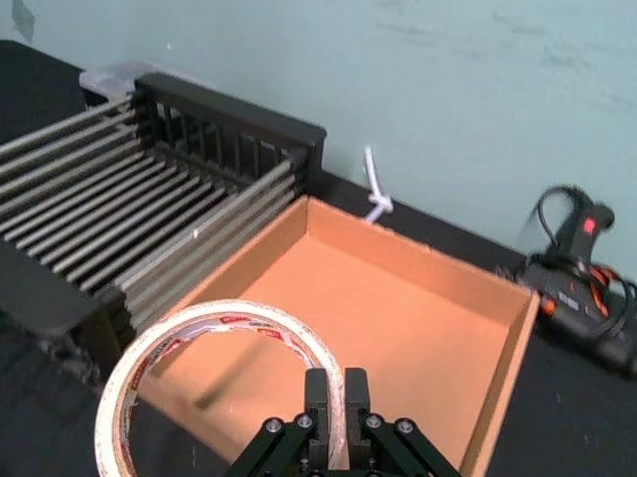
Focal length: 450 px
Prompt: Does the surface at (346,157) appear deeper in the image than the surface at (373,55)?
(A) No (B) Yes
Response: B

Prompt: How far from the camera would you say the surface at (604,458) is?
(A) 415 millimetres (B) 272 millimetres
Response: B

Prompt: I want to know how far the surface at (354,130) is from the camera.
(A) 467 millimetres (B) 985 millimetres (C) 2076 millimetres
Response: A

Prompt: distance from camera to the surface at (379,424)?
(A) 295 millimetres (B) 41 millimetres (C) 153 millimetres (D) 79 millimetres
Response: C

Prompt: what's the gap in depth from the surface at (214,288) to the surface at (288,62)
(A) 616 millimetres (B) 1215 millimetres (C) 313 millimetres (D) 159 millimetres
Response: D

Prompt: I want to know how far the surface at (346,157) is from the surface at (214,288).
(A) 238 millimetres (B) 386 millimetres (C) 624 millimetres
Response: A

